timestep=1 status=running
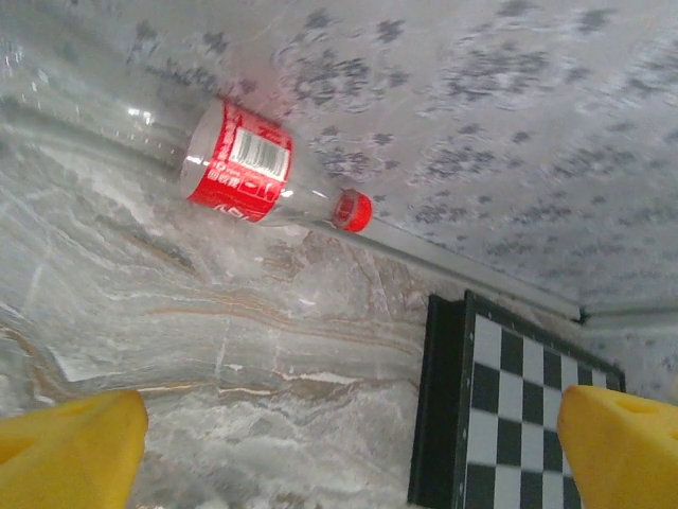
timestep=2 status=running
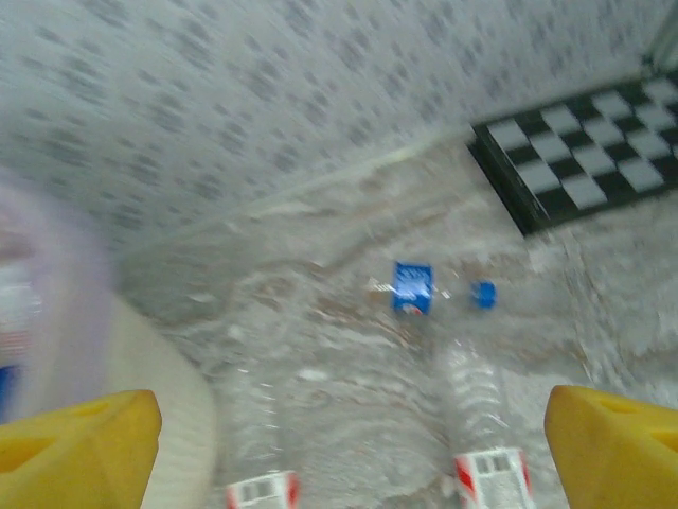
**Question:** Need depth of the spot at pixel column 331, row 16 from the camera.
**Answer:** Roughly 456 mm from the viewpoint.

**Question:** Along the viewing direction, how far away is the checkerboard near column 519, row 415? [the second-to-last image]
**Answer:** Looks like 383 mm.

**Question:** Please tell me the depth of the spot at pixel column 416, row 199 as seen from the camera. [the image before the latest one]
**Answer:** It's 352 mm away.

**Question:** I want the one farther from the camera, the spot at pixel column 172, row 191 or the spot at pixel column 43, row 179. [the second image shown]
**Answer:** The spot at pixel column 172, row 191, it's more distant.

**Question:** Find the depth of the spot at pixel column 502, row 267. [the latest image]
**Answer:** Looks like 517 mm.

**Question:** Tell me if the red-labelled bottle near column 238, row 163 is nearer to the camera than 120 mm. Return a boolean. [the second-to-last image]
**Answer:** false

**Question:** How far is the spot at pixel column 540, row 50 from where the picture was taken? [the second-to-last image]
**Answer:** 194 mm from the camera.

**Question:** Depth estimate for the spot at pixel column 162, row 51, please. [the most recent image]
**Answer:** Estimated at 417 mm.

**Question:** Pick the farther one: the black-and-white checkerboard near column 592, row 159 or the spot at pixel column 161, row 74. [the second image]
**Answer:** The black-and-white checkerboard near column 592, row 159 sits farther back.

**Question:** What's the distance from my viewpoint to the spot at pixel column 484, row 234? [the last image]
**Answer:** The camera is 543 mm from the spot at pixel column 484, row 234.

